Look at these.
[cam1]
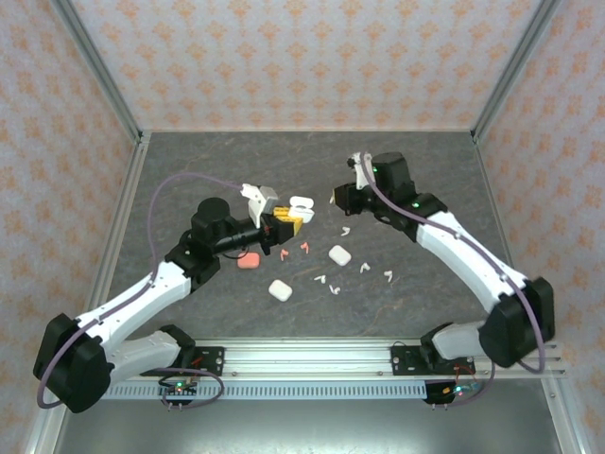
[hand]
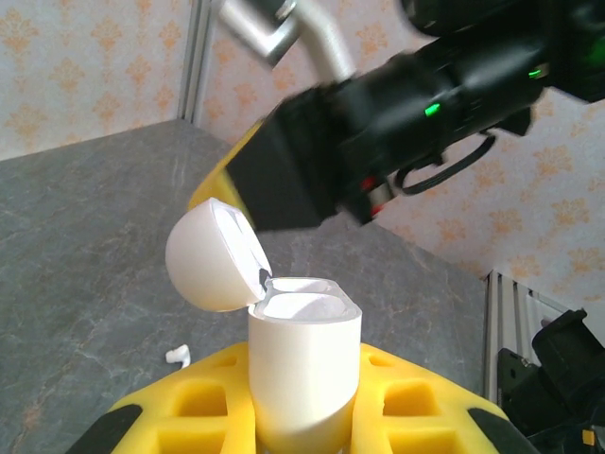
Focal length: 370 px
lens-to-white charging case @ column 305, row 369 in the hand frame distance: 60 mm
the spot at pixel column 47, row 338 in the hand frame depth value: 342 mm
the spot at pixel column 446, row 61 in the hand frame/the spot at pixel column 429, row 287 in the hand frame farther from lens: the spot at pixel column 429, row 287 in the hand frame
